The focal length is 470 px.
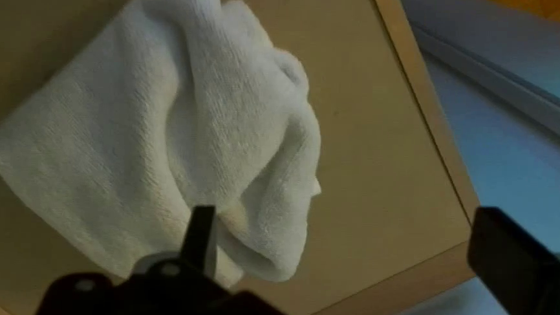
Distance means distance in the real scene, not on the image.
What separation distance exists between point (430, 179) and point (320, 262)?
0.393 ft

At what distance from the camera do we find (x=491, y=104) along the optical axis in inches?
29.48

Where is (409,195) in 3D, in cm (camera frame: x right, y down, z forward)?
(11.0, 3.2, 41.3)

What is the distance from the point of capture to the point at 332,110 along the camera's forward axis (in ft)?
1.211

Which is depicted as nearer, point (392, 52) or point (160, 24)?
point (160, 24)

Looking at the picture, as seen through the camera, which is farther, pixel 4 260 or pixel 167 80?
pixel 4 260

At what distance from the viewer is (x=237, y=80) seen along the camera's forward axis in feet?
0.846

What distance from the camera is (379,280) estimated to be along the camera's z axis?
0.447 metres

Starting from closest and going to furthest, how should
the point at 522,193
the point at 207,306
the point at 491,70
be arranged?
the point at 207,306 → the point at 522,193 → the point at 491,70

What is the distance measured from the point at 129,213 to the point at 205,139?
0.211ft

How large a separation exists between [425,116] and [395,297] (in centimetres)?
18.6

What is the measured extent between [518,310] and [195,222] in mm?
94

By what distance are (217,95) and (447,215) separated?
264mm

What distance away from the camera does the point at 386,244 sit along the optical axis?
1.415 ft

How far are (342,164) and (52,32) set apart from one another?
23.6cm

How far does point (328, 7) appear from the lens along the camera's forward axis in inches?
13.22

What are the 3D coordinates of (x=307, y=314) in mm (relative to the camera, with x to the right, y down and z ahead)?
(26, 151, 452)

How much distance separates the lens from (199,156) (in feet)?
0.888

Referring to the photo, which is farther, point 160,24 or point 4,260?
point 4,260

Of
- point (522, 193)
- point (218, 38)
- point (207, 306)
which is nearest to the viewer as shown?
point (207, 306)

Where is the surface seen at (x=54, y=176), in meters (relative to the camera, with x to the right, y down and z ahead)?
(-0.134, 0.011, 0.273)

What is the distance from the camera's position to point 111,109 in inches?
10.54

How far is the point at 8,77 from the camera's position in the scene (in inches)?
12.75
